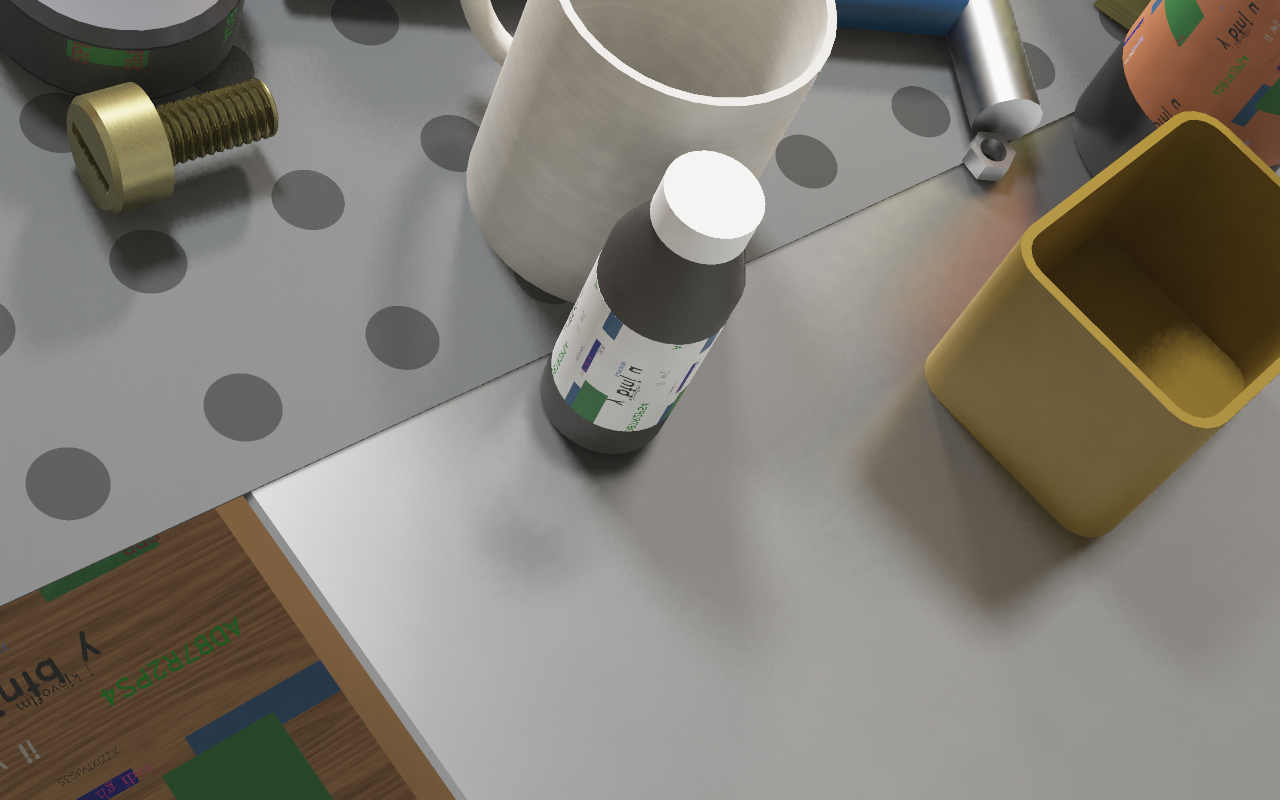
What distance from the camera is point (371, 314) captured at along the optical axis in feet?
2.19

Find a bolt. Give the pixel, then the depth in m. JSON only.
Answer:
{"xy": [153, 140], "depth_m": 0.633}

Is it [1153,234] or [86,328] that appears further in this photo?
[1153,234]

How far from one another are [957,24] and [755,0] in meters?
0.14

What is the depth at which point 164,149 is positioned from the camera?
635mm

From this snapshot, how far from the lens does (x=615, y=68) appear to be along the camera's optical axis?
60.0cm

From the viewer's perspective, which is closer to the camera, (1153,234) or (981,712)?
(981,712)

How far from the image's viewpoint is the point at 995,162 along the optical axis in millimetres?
768

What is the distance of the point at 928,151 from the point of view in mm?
773

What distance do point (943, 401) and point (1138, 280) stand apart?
0.10 metres

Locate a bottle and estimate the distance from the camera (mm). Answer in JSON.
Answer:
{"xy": [653, 305], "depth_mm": 598}

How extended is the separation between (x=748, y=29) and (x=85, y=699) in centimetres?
70.4

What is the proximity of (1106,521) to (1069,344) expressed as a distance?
0.236 ft

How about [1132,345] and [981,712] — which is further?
[1132,345]

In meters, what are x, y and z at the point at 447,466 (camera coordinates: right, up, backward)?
(-0.060, -0.021, -0.647)

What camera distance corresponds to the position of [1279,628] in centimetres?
71.0

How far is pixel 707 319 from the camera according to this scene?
23.75 inches

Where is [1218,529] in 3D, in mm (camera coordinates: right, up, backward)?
(201, -45, -724)

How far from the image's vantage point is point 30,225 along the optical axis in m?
0.65
